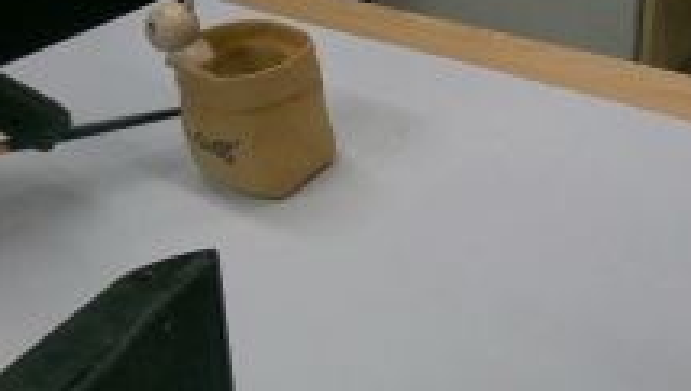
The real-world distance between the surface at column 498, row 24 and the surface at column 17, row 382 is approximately 1.682 metres.
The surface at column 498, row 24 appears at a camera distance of 1.648 metres.
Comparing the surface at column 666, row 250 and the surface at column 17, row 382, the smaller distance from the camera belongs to the surface at column 17, row 382.
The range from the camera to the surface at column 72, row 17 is 1.244 metres.
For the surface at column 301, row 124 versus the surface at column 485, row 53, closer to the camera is the surface at column 301, row 124.
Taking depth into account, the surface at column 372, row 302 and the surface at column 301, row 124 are 0.115 metres apart.
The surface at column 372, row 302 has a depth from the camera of 0.324 metres.
